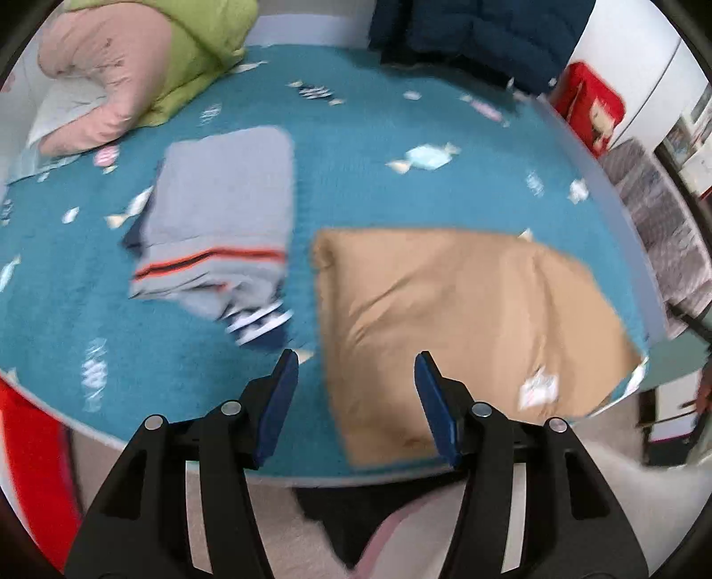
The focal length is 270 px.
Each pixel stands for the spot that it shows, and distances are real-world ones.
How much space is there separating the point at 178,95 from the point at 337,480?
768 mm

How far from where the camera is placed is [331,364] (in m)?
0.26

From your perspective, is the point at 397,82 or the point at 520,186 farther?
the point at 397,82

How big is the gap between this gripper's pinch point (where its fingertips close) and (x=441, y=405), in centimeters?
5.7

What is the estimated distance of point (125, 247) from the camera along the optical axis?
0.29 metres

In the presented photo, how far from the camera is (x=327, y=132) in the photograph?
17.39 inches

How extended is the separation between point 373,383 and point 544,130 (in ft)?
3.19

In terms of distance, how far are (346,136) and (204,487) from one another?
513mm

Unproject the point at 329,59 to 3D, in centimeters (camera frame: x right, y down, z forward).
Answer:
(-8.0, -70.0, 61.9)

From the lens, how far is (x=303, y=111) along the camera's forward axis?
1.530ft

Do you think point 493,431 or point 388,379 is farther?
point 388,379

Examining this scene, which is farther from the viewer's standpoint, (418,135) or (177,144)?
(418,135)

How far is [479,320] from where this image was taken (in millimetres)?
284

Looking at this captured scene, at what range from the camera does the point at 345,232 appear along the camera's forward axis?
294 mm

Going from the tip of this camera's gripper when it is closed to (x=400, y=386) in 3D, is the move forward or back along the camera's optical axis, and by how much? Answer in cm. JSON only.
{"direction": "forward", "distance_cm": 11.0}

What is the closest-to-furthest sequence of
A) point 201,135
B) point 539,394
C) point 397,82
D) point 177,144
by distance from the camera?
1. point 539,394
2. point 177,144
3. point 201,135
4. point 397,82

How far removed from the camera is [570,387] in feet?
0.90

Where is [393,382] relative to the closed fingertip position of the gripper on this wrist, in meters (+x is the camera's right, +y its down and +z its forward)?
(0.035, 0.053, 0.111)

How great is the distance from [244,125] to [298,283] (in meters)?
0.36

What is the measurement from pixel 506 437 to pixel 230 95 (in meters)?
0.73

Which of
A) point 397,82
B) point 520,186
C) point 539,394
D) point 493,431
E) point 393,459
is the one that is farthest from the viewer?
point 397,82

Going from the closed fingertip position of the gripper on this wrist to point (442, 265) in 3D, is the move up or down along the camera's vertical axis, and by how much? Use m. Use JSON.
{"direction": "up", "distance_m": 0.061}

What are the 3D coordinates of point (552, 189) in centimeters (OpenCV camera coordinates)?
(47.7, -23.8, 50.4)

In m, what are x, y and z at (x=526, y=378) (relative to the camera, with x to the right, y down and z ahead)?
(0.204, 0.109, 0.268)

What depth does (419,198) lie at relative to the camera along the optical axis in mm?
401

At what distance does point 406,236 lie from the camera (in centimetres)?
31.4

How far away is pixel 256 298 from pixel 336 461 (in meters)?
0.19
